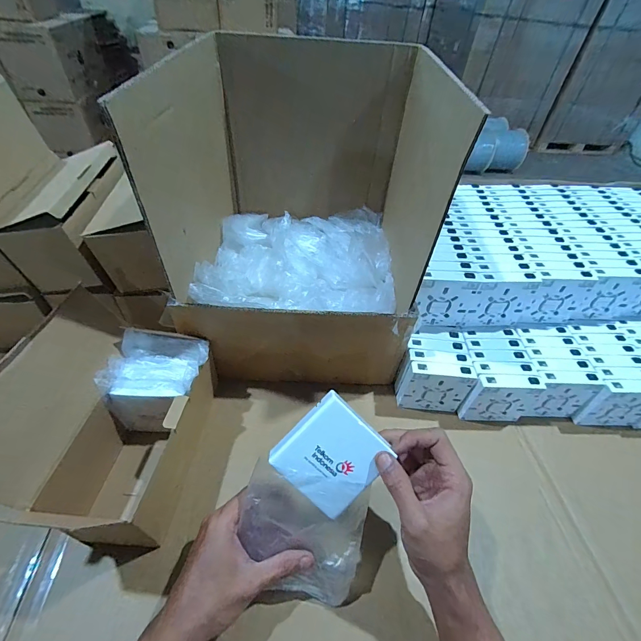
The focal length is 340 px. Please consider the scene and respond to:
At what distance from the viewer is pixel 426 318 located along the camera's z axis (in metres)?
0.484

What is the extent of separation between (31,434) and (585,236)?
30.08 inches

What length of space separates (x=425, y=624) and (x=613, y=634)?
0.627 ft

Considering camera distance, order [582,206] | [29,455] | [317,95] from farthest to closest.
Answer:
[582,206] > [317,95] > [29,455]

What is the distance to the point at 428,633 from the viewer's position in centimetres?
31.7

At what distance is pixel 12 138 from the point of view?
45.1 centimetres

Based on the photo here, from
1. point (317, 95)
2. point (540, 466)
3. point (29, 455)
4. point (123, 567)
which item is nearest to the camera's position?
point (29, 455)

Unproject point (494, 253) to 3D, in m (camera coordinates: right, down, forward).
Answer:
(0.253, -0.098, 0.489)

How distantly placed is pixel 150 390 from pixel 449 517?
0.327 meters

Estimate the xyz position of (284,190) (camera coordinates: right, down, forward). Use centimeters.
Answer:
(-6.4, -22.9, 59.4)

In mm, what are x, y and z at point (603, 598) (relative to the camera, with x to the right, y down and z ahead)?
(297, 291, 353)

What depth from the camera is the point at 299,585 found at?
32.2 cm

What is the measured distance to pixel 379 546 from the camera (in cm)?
36.7

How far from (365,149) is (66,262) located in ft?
1.589

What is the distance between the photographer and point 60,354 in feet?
1.117

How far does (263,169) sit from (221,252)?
0.526 feet

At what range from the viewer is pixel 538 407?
48.2 centimetres

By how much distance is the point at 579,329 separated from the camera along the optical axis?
20.29 inches

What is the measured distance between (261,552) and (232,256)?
1.285 ft

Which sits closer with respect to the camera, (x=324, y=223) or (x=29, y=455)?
(x=29, y=455)

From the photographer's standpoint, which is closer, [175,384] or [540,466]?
[175,384]

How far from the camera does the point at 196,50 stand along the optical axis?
39.7 cm
